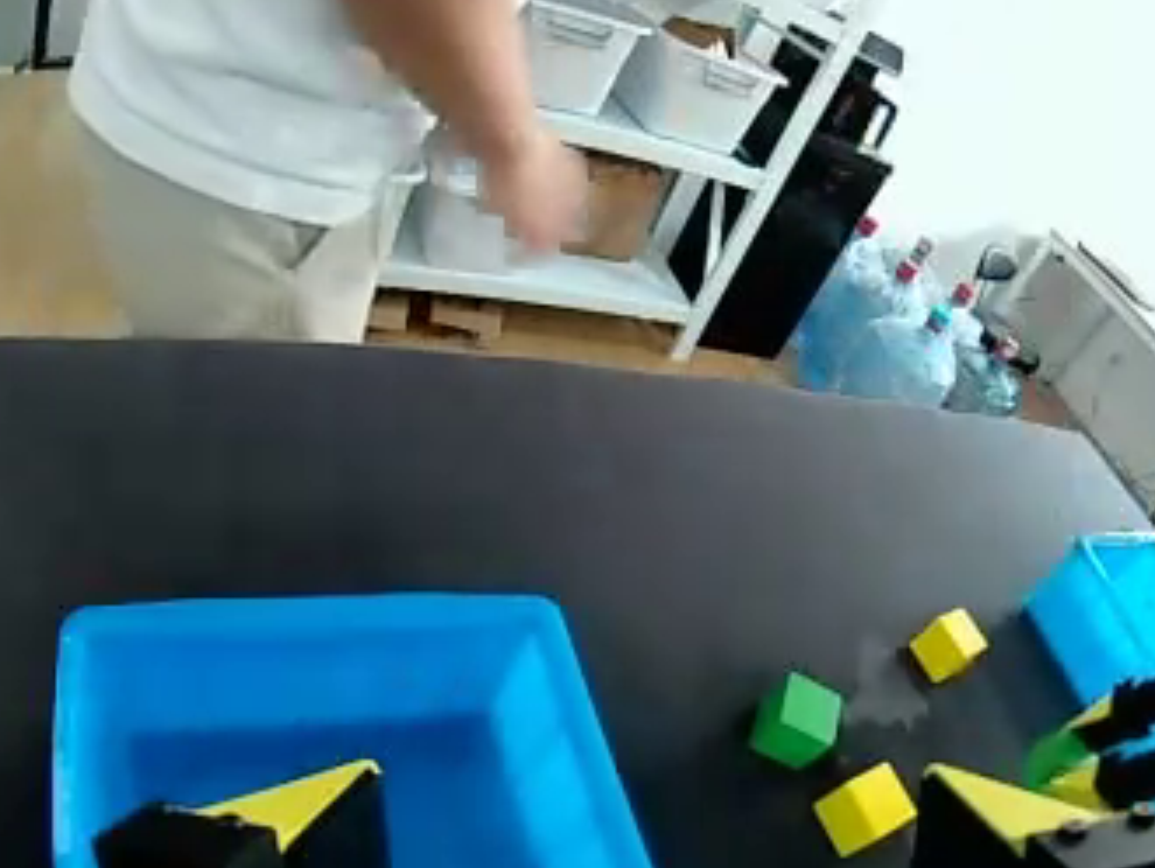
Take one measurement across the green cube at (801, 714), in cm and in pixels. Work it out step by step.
Real size ≈ 4.1 cm
Edges: (778, 762), (817, 684)
Apparent size = sqrt((817 - 778)^2 + (762 - 684)^2) = 87 px
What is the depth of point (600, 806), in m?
0.22
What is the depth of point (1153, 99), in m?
2.18
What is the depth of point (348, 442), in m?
0.35
